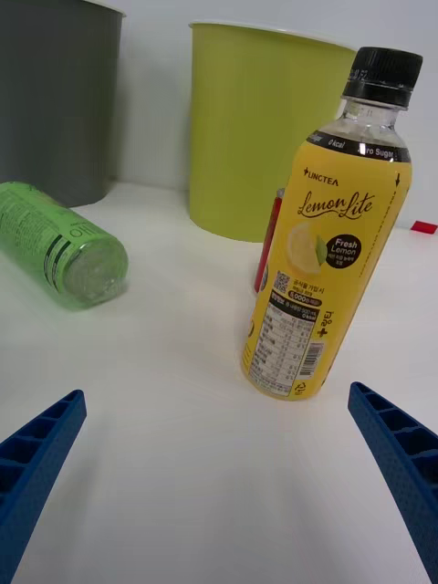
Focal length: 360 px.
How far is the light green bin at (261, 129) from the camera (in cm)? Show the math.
True size ~ 22.5 cm
Edges: (244, 240), (274, 31)
Size in pixels = sqrt((274 - 244)**2 + (240 - 31)**2) = 211 px
Depth = focal length * true size / size in pixels = 360 * 22.5 / 211 = 38.4 cm
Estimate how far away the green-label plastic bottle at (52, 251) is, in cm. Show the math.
True size ~ 6.3 cm
Edges: (36, 278), (76, 213)
Size in pixels = sqrt((76 - 36)**2 + (278 - 213)**2) = 76 px
Depth = focal length * true size / size in pixels = 360 * 6.3 / 76 = 29.8 cm
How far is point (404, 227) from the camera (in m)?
0.632
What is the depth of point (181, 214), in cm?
51.9
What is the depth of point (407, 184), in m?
0.175
